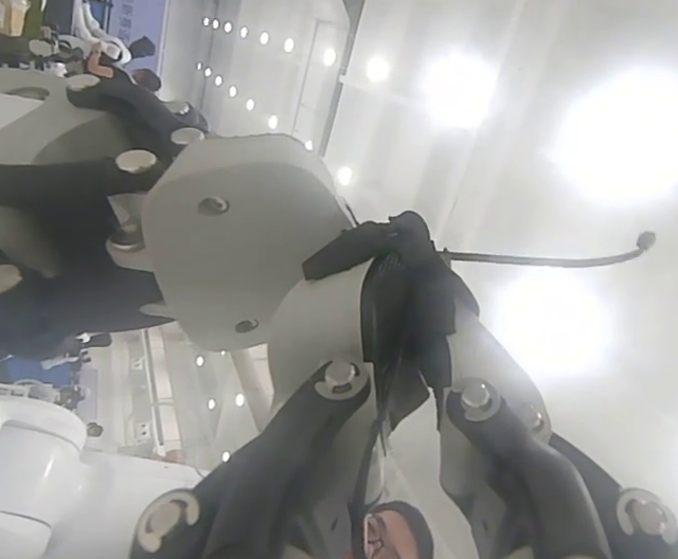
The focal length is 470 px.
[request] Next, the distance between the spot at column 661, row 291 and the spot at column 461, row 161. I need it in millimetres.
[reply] About 2608 mm
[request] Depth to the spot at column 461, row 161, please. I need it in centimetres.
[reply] About 542.4 cm
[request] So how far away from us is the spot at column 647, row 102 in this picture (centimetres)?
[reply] About 423.0 cm
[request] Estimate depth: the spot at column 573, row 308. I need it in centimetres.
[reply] About 461.9 cm
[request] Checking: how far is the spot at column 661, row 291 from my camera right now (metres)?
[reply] About 4.090 m
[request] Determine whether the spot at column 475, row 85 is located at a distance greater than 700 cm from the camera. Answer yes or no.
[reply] No
